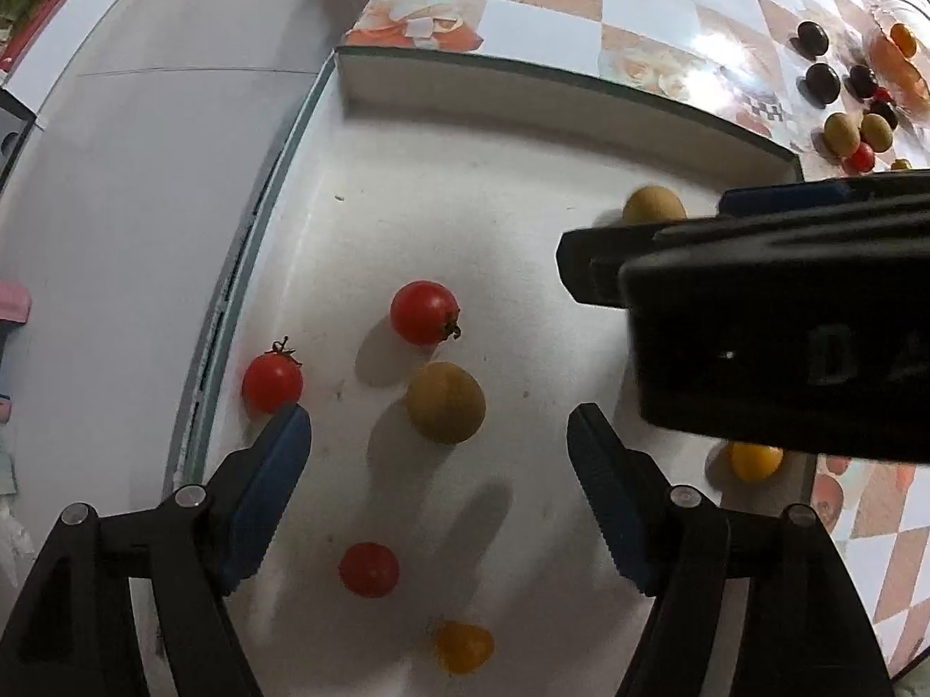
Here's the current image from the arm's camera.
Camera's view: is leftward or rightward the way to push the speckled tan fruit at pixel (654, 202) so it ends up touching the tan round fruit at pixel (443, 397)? leftward
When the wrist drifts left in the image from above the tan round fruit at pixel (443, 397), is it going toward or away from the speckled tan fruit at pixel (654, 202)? away from
